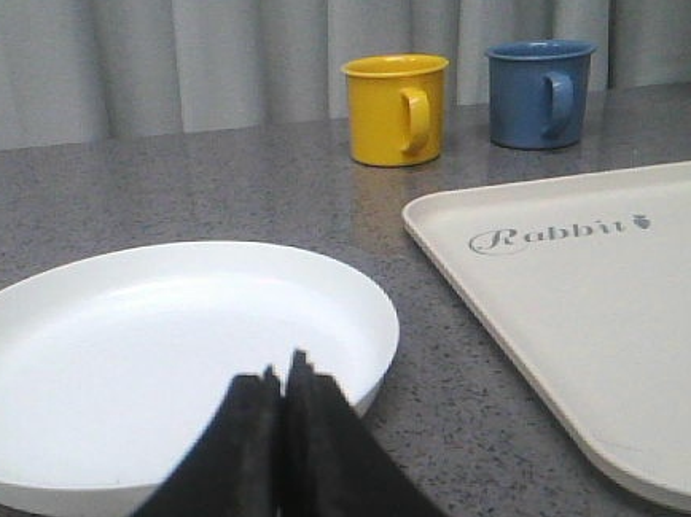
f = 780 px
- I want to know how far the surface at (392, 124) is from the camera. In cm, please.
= 55.5
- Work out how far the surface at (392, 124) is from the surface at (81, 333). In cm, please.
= 28.7
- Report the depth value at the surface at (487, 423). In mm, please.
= 272
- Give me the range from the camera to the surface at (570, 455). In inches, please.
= 10.0
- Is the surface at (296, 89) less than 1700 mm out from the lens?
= Yes
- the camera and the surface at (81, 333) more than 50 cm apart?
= No
